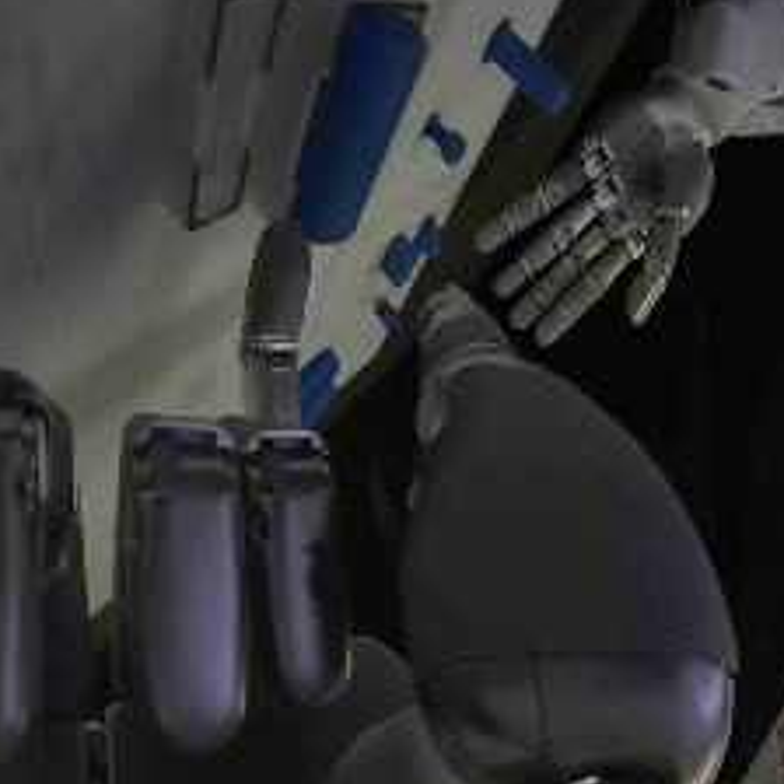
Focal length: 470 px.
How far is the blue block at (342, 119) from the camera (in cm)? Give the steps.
Real span ~ 2.2 cm
Edge pixels: (312, 109), (391, 136)
Span in pixels = sqrt((391 - 312)**2 + (136 - 109)**2) = 83 px
Depth = focal length * real span / span in pixels = 470 * 2.2 / 83 = 12.5 cm
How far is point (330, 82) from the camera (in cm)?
11.1
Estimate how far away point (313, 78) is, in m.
0.112
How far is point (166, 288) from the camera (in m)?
0.147
